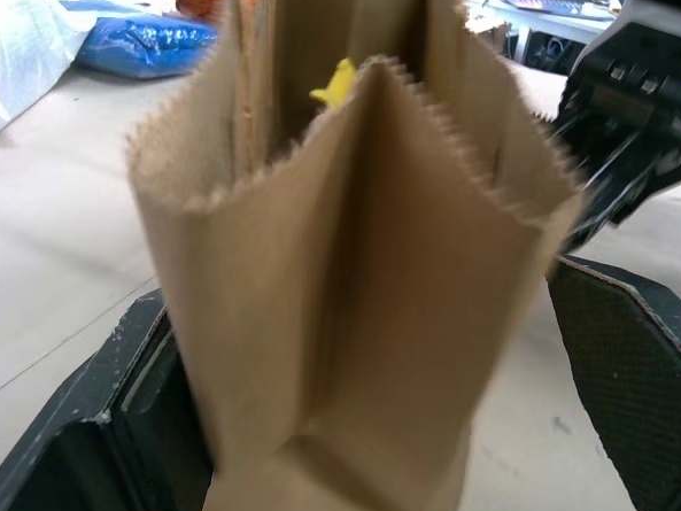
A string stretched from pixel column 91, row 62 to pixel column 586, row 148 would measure 44.5 cm.
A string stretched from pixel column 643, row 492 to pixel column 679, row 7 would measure 15.1 cm.
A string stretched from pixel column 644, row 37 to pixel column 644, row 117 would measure 3.1 cm.
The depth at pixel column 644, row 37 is 14.4 cm.
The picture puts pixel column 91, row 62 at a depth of 42.6 cm.
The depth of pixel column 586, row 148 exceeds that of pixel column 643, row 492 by 8.9 cm.
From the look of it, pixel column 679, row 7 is 14.2 cm from the camera.
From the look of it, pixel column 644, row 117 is 13.5 cm from the camera.
